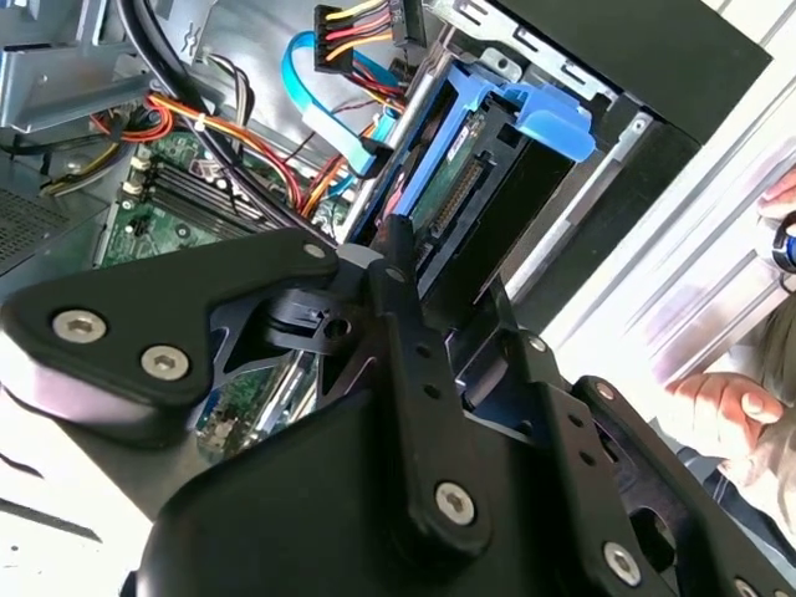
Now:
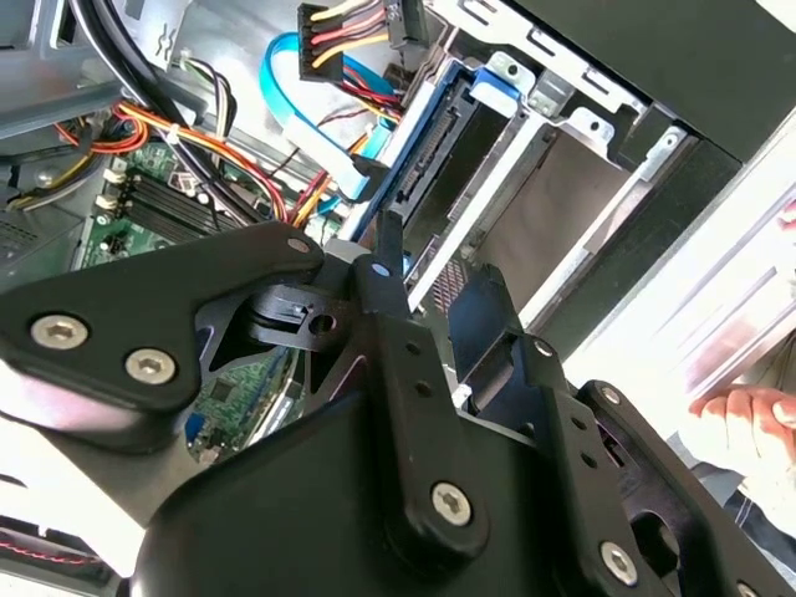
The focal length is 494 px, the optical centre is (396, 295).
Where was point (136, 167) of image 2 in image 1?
[159, 155]
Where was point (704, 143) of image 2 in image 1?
[668, 127]
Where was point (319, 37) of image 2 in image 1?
[332, 35]
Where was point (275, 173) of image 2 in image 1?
[287, 161]
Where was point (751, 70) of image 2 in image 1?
[706, 63]
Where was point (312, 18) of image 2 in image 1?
[327, 17]
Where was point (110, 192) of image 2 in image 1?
[135, 178]
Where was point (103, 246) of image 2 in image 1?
[128, 229]
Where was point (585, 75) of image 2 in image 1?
[564, 68]
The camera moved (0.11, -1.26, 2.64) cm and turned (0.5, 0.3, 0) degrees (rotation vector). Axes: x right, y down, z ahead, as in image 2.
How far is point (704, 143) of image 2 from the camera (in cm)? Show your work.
In image 1: (668, 127)
Lens distortion: small
With the camera's turn undone = (668, 127) rotated by (-0.5, -0.3, 0) degrees = (664, 132)
Shift in x = 664 - 704 = -40 px
Pixels from centre = 664 - 396 = 268 px
Depth = (focal length * move right - pixels from centre * move ahead) / shift = (494 * 0.11 - 268 * 2.64) / (-40) = (54.34 - 707.52) / (-40) = -653.18 / (-40) = 16.3 cm
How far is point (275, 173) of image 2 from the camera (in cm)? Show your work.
In image 1: (287, 161)
Lens distortion: small
With the camera's turn undone = (287, 161) rotated by (-0.5, -0.3, 0) degrees = (285, 165)
Shift in x = 285 - 275 = 10 px
Pixels from centre = 285 - 396 = -111 px
Depth = (focal length * move right - pixels from centre * move ahead) / shift = (494 * 0.11 - (-111) * 2.64) / 10 = (54.34 - (-293.04)) / 10 = 347.38 / 10 = 34.7 cm
